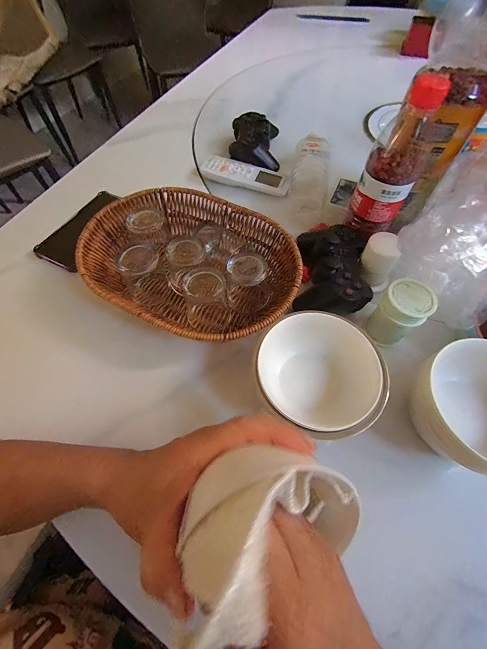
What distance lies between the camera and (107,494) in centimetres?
19.0

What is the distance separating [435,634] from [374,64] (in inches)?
44.78

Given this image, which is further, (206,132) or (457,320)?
(206,132)

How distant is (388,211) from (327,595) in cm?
39.0

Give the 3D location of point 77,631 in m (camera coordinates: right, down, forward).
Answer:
(-0.129, 0.237, 0.221)

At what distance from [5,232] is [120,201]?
23.8 cm

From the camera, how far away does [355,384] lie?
0.978 ft

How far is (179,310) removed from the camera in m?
0.369

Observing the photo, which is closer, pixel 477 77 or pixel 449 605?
pixel 449 605

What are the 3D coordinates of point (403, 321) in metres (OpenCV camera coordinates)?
(0.171, -0.003, 0.305)

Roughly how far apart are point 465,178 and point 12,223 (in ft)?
2.115

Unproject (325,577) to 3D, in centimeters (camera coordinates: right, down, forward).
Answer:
(4.1, 12.6, 14.3)

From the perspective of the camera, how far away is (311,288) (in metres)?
0.366

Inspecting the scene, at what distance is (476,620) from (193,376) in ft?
1.044

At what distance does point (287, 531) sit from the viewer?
0.150 m

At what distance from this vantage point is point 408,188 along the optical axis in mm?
347

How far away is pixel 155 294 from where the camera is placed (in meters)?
0.380

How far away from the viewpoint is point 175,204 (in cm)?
41.4

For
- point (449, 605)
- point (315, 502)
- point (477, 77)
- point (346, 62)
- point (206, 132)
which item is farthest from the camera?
point (346, 62)

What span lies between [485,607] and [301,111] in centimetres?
85.2

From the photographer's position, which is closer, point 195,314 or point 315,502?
point 315,502

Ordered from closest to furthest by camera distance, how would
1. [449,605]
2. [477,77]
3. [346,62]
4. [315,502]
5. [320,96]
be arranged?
[315,502], [449,605], [477,77], [320,96], [346,62]

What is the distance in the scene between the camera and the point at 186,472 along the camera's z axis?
0.176 metres
